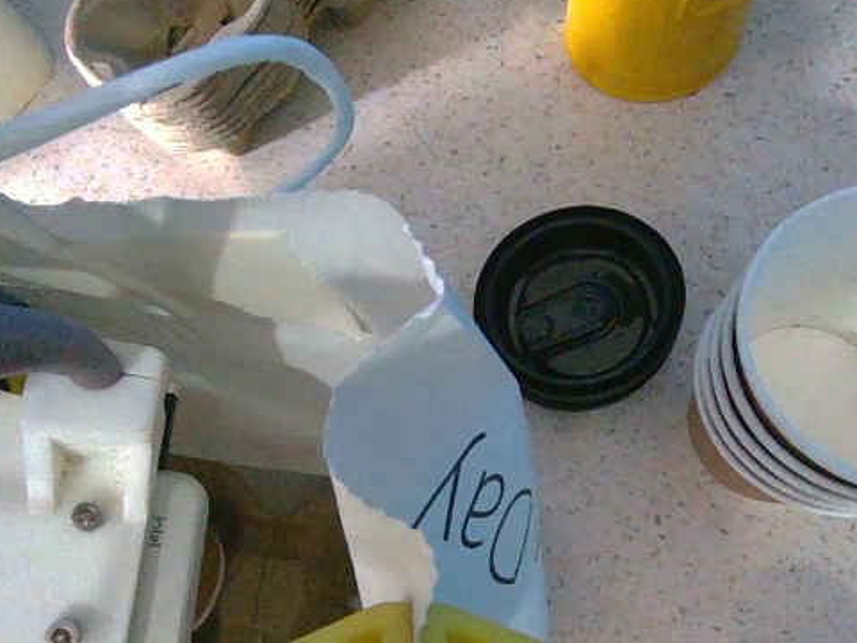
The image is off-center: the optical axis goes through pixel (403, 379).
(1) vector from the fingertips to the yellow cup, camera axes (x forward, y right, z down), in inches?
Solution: (8.5, 4.4, -7.8)
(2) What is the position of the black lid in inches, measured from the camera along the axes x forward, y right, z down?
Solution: (12.6, 3.2, -1.6)
